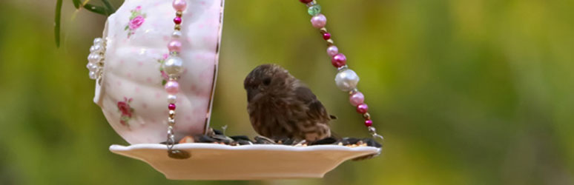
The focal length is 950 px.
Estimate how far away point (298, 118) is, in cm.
61.4
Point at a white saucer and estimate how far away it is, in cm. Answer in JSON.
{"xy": [243, 160], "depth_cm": 50.9}
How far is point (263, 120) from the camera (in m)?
0.611
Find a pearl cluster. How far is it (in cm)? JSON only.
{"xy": [96, 58], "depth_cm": 55.2}
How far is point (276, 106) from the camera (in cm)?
61.3
